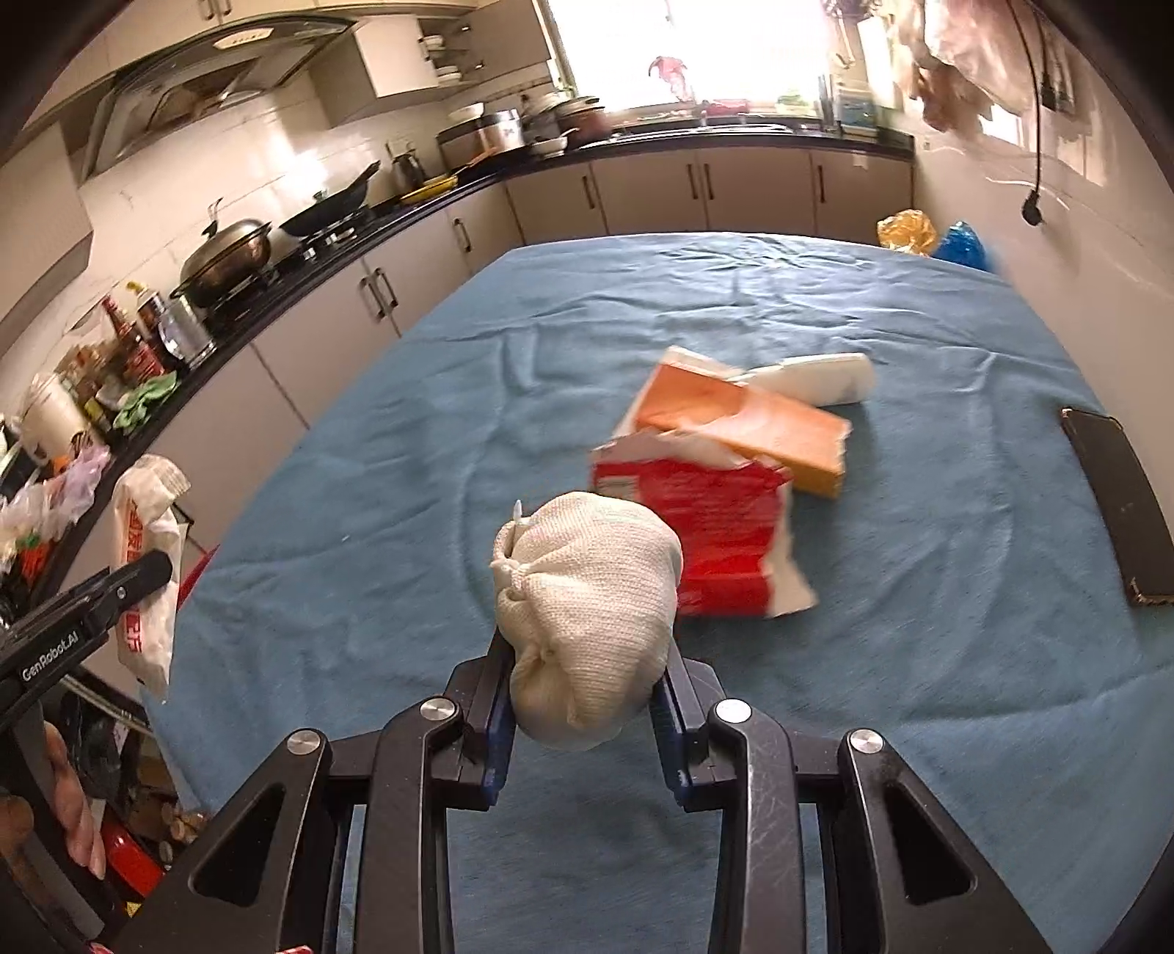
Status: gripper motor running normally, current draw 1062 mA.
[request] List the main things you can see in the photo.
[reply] I can see a table with a blue cover, a balled cream cloth, an orange box, a torn red and white packet, a white object beside the box, a dark flat object, black gripper arms, pans, bottles, plastic bags, cabinets and a range hood.
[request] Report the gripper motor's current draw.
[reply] 1062 mA
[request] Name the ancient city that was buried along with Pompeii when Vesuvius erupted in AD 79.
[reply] Herculaneum was also buried by that eruption.
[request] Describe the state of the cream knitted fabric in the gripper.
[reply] It is bunched up into a ball.
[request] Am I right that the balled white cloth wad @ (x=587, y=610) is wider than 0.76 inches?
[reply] Yes
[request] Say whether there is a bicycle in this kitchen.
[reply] No, there is no bicycle in view.
